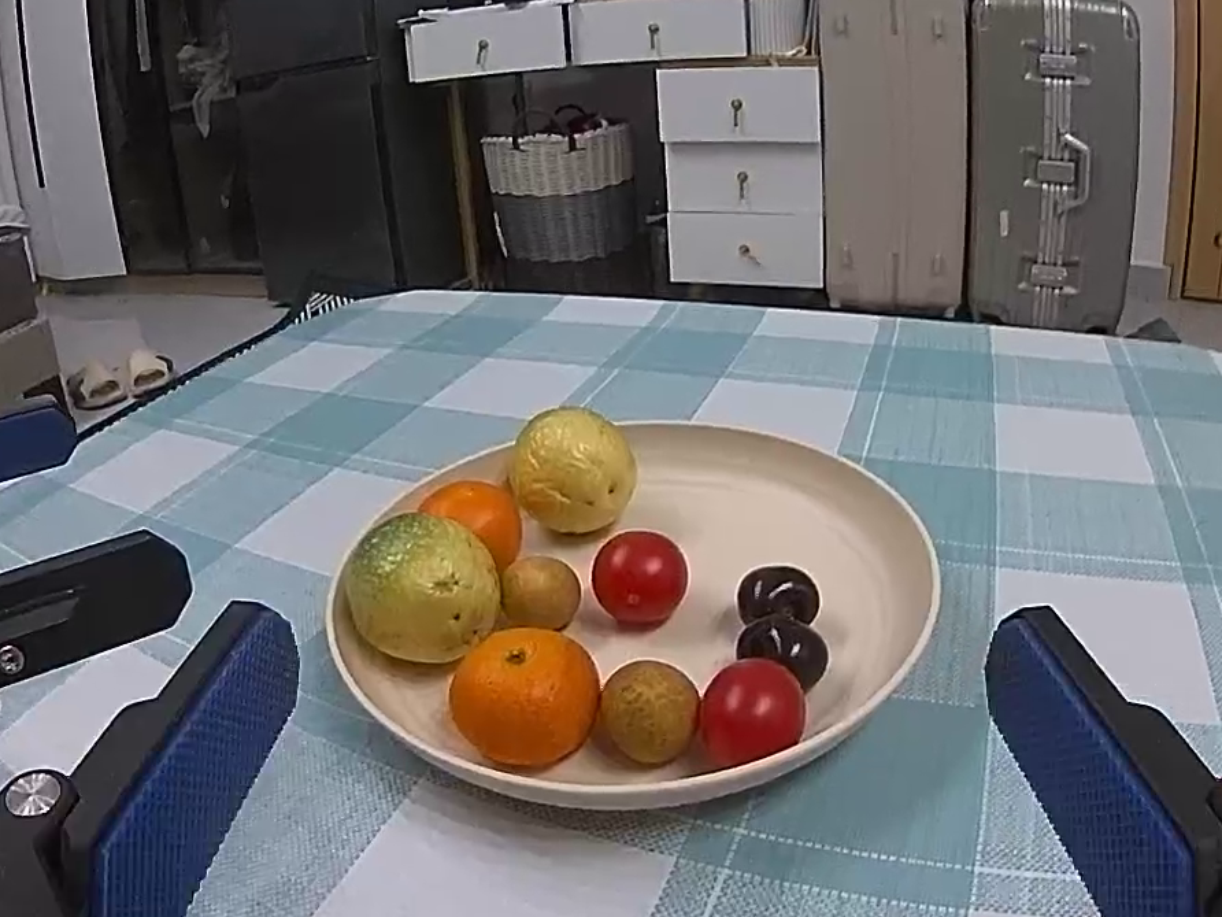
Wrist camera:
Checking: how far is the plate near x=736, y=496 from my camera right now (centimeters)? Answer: about 31.6 cm
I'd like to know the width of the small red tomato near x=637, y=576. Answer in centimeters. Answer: about 2.9 cm
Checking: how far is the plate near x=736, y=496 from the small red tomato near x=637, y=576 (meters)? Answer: about 0.079 m
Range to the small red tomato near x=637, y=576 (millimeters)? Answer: about 248 mm
